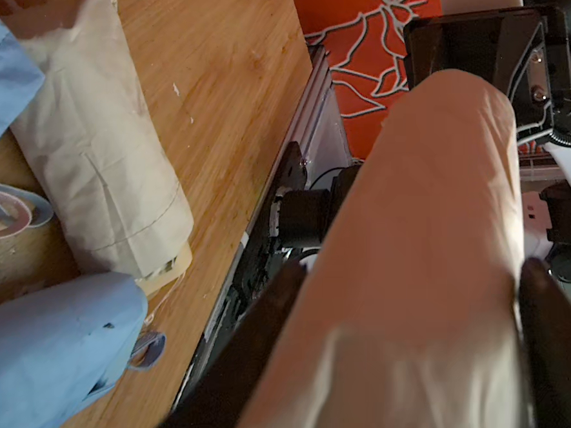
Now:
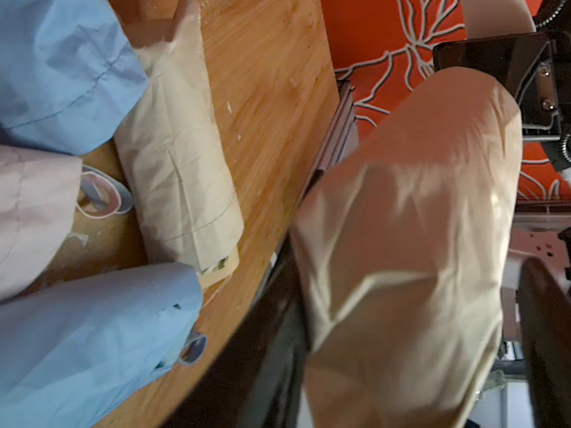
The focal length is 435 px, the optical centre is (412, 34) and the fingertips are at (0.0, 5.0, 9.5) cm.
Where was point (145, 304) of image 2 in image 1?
[63, 333]
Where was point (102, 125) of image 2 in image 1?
out of view
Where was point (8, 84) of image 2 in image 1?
out of view
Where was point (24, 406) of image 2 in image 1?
out of view
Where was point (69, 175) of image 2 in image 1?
out of view
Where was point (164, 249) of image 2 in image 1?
[96, 259]
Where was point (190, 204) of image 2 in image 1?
[120, 209]
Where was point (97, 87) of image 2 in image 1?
out of view
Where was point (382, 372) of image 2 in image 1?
out of view
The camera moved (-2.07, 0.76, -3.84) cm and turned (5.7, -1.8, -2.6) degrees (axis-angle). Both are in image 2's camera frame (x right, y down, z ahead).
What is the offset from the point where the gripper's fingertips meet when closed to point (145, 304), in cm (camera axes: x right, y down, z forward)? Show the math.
In image 1: (63, 333)
Lens distortion: small
With the camera's turn undone = (63, 333) rotated by (-5.7, 1.8, 2.6) degrees = (45, 375)
Disparity in x = 45 - 145 = -100 px
Pixels from centre = 45 - 412 = -367 px
Depth = (focal length * move right - pixels from centre * move ahead) / disparity = (435 * (-2.07) - (-367) * (-3.84)) / (-100) = (-900.45 - 1409.28) / (-100) = -2309.73 / (-100) = 23.1 cm
Right of the camera ~ -14.3 cm
Down from the camera ~ 13.5 cm
Offset = (right, down, depth) - fingertips = (-14.3, 13.5, 23.1) - (0.0, 5.0, 9.5) = (-14.3, 8.5, 13.6) cm
Would the fingertips close on that exact spot? no
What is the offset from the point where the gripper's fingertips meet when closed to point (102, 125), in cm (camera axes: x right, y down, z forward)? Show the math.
In image 1: out of view, so can't triangulate
Depth by eye ~ 21.6 cm
Right of the camera ~ -15.5 cm
Down from the camera ~ 4.3 cm
Offset = (right, down, depth) - fingertips = (-15.5, 4.3, 21.6) - (0.0, 5.0, 9.5) = (-15.5, -0.7, 12.1) cm
Would the fingertips close on that exact spot? no
